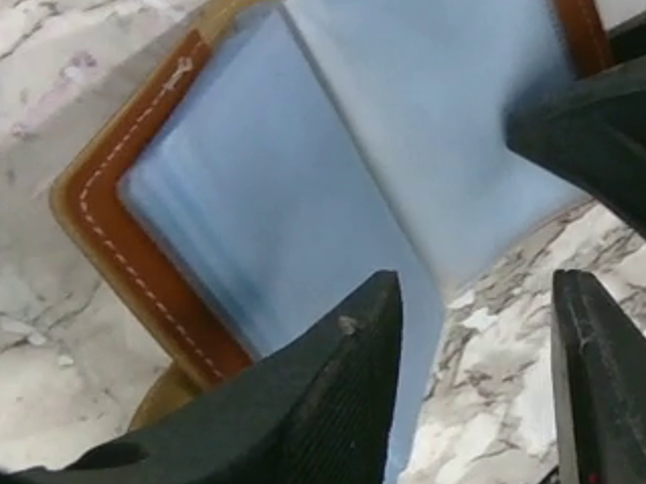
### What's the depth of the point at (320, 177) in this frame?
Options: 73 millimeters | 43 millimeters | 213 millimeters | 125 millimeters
213 millimeters

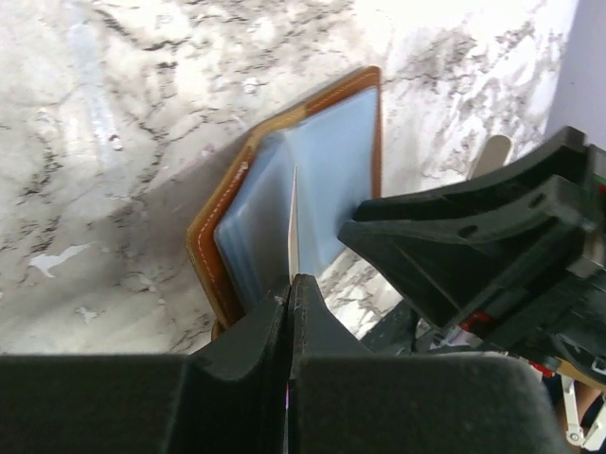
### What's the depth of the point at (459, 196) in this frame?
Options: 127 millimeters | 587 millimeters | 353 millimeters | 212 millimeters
212 millimeters

